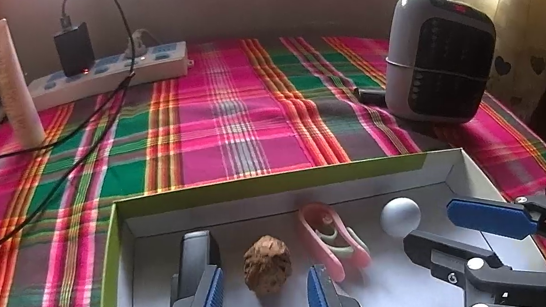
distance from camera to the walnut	138 millimetres
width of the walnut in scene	23 millimetres
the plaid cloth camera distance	282 millimetres
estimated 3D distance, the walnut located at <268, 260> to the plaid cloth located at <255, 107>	185 millimetres
